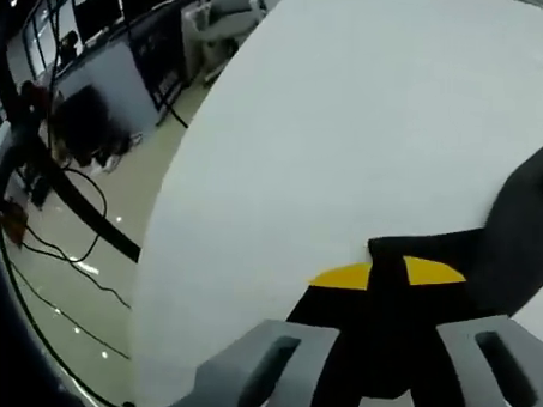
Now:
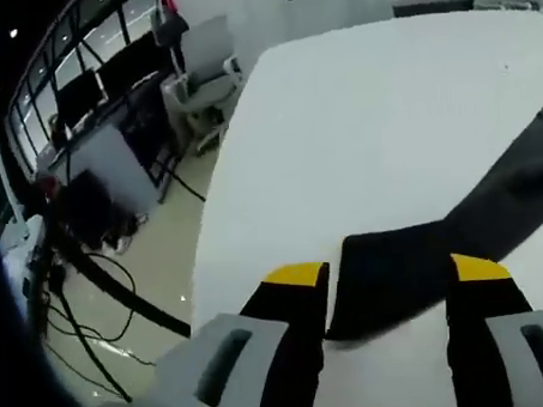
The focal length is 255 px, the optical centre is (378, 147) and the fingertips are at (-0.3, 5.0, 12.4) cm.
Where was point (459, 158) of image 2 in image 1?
[488, 143]
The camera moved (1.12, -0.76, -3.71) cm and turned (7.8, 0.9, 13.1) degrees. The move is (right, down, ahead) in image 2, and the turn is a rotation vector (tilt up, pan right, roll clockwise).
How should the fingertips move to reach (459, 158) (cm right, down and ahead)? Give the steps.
Same point in image 1: (488, 143)
Lens distortion: too large to triangulate
Estimated depth ≈ 23.7 cm
Right of the camera ≈ 7.8 cm
Down from the camera ≈ 1.1 cm
From the fingertips = (right, down, depth) - fingertips = (7.8, 1.1, 23.7) - (-0.3, 5.0, 12.4) = (8.1, -3.9, 11.3) cm
Between the fingers? no
